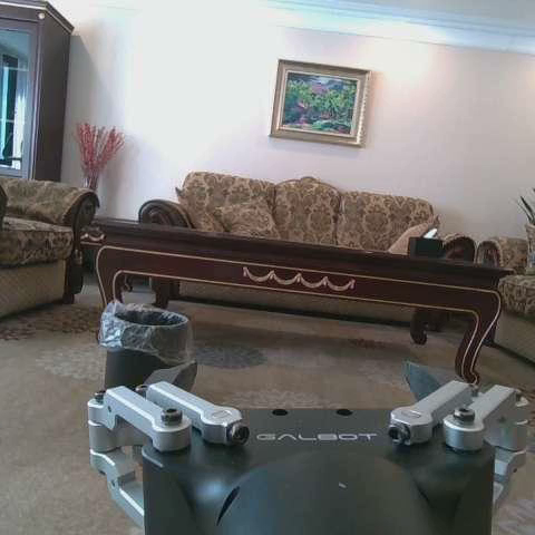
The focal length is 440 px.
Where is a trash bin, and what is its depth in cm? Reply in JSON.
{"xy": [145, 339], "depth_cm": 112.3}
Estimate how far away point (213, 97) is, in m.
3.747
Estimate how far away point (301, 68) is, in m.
3.707
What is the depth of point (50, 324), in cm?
199.6
